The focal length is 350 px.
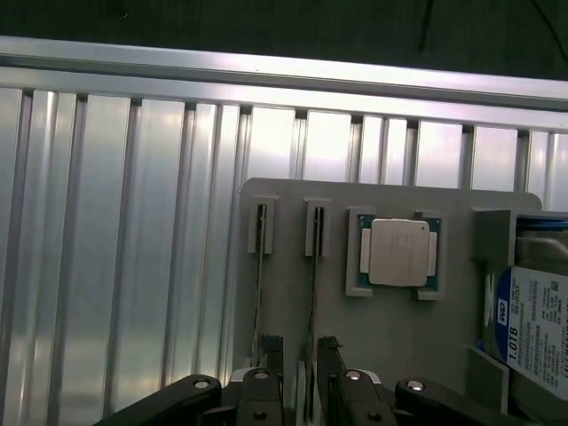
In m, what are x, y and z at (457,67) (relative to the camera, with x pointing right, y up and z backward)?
(0.559, 0.482, -1.110)

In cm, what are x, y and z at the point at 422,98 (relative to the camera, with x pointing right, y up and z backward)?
(10.2, 8.7, -25.5)

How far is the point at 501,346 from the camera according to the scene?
0.210 meters

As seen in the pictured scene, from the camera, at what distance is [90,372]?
0.818 feet

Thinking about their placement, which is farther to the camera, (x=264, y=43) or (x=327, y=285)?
(x=264, y=43)

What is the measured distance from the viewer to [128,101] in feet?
0.827

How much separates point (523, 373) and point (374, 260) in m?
0.101

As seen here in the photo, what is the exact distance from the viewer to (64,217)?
0.250 m

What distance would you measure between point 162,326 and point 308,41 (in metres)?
1.084

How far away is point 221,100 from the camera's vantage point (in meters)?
0.252

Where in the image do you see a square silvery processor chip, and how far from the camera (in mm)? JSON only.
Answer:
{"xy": [397, 253], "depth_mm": 225}

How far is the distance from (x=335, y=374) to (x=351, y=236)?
128 millimetres

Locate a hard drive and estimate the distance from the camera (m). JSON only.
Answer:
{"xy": [538, 329], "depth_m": 0.182}

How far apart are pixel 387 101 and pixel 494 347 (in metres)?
0.178

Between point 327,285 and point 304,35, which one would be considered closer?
point 327,285

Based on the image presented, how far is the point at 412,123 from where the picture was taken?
9.91 inches

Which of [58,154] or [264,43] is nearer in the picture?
[58,154]

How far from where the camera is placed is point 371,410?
0.087 m

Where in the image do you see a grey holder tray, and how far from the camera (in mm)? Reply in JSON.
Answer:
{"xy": [390, 338], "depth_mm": 237}

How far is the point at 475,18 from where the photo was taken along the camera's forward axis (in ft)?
3.680
